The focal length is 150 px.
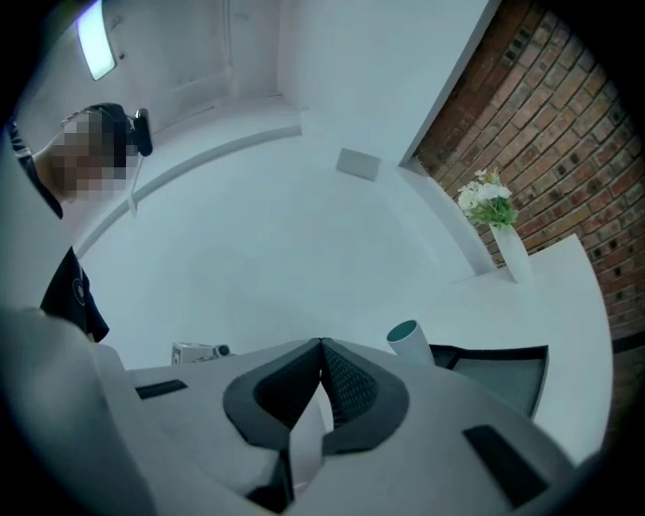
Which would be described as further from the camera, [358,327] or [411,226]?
[411,226]

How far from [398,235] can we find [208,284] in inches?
33.46

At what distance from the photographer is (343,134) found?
70.5cm

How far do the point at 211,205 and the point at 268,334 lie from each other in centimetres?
63.7

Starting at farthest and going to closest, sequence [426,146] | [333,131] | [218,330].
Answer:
[333,131]
[426,146]
[218,330]

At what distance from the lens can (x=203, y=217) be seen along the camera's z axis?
1.904 feet

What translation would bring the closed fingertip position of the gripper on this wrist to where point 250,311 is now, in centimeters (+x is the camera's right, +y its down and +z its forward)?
(-24.7, 12.9, 38.1)

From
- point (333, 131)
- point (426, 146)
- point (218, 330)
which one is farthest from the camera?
point (333, 131)

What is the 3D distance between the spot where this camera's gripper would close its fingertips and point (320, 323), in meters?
0.44

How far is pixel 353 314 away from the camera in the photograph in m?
0.53

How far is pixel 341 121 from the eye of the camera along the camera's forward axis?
29.72 inches

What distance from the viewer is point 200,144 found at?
68.5 centimetres

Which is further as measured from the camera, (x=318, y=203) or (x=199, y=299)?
(x=318, y=203)

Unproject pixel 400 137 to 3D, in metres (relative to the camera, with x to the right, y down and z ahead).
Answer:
(0.360, -0.568, 0.547)

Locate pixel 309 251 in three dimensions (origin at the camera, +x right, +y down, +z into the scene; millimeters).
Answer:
(-52, -33, 596)

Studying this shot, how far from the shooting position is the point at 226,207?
24.16 inches

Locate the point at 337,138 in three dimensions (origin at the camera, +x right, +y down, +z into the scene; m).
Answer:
(0.079, -0.685, 0.722)

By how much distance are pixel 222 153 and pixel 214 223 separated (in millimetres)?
550

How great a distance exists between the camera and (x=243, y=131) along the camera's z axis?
29.65 inches

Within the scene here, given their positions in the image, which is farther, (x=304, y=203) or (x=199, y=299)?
(x=304, y=203)

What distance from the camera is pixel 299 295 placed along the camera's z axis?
1.748ft

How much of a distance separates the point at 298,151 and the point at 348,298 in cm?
88.1

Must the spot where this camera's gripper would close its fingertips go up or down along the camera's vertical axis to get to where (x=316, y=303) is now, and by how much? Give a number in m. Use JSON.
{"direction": "down", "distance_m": 0.105}

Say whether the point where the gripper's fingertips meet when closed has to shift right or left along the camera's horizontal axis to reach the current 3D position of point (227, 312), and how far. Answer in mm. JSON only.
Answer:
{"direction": "left", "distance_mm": 333}

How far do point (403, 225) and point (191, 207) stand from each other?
1.07 m

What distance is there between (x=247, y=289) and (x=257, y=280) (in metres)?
0.05

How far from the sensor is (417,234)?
68.3cm
